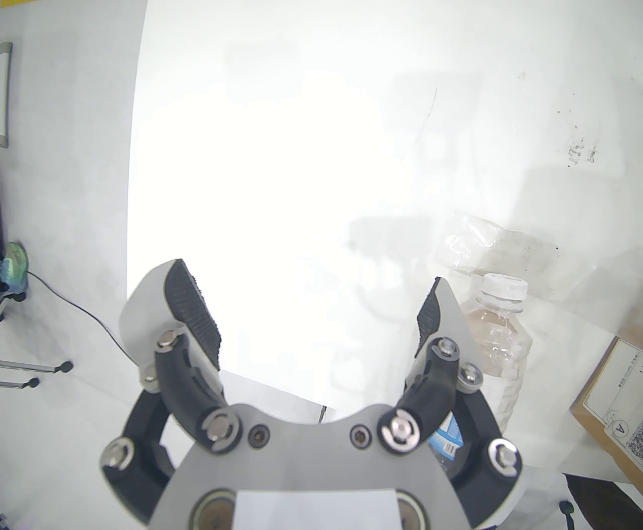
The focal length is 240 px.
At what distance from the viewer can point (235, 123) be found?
0.218 metres

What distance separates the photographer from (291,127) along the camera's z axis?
210mm

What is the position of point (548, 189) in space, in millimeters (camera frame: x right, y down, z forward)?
(192, -63, 182)

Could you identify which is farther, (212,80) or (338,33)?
(212,80)

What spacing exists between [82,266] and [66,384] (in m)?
0.836

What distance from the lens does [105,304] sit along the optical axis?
1.106 metres

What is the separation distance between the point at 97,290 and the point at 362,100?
142.8 cm

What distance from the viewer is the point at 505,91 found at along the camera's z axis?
0.172m

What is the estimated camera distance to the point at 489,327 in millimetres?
176

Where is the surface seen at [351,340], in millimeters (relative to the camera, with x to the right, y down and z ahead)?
(41, 76, 248)

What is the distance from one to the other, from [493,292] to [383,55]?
203mm

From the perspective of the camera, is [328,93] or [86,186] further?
[86,186]

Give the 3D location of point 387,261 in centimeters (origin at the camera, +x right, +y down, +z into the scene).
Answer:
(6.9, -0.5, 22.2)

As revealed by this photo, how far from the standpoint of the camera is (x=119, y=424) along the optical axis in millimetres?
1296

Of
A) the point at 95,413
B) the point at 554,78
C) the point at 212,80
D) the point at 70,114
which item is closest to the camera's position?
the point at 554,78

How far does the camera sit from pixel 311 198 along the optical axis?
0.221 m

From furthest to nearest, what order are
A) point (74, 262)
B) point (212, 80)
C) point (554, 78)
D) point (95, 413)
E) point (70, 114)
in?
1. point (95, 413)
2. point (74, 262)
3. point (70, 114)
4. point (212, 80)
5. point (554, 78)

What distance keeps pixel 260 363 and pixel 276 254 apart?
13.4 centimetres

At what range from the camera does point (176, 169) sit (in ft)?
0.787

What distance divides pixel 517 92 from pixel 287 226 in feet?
0.710

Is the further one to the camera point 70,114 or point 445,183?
point 70,114

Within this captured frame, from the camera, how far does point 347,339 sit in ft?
0.816
